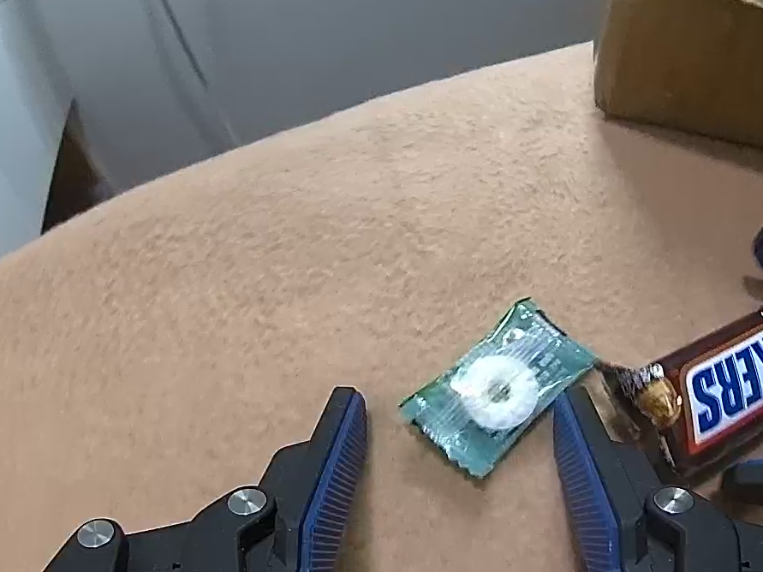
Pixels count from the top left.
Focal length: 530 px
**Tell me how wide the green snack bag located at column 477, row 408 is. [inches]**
Approximately 0.9 inches

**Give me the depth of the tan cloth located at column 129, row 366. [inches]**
Approximately 5.1 inches

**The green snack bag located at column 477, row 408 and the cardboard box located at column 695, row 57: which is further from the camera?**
The cardboard box

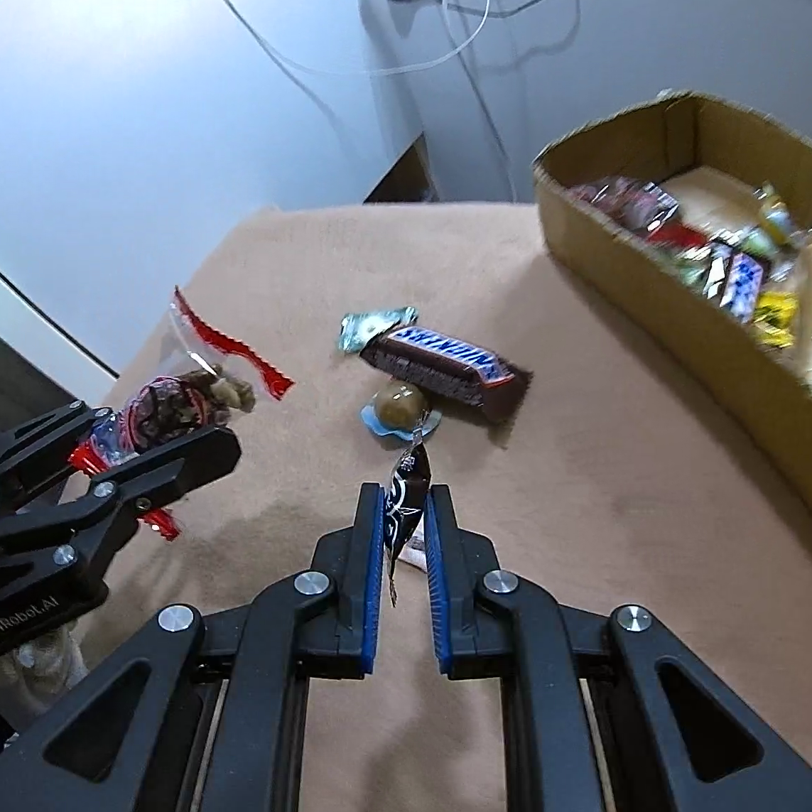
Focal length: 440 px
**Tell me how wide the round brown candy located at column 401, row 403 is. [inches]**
Approximately 1.0 inches

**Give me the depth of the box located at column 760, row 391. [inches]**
Approximately 4.6 inches

